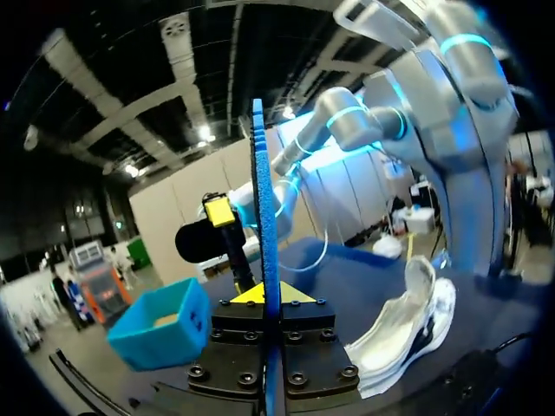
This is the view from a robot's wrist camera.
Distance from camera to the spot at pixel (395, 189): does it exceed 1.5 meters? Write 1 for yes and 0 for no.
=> 1
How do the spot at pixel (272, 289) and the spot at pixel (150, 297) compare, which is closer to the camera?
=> the spot at pixel (272, 289)
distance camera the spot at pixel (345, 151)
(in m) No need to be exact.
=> 0.5 meters
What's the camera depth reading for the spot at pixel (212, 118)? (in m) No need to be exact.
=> 5.3 meters
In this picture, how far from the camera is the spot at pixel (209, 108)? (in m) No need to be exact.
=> 4.9 meters
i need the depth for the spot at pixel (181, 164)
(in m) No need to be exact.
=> 6.2 meters
